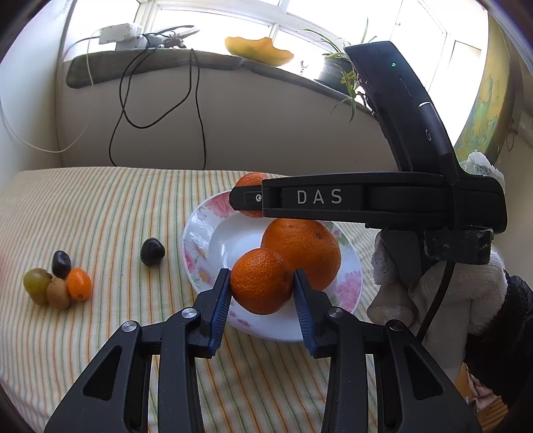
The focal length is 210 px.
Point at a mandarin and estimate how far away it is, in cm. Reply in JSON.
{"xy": [262, 281], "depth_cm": 9.8}
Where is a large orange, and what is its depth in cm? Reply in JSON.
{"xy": [301, 251], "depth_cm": 15.3}
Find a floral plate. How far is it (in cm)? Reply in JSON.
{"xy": [200, 233], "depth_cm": 18.0}
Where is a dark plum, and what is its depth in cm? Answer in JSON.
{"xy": [152, 251], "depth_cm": 15.8}
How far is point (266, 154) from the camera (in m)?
0.534
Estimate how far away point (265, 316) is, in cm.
14.5
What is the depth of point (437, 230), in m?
0.061
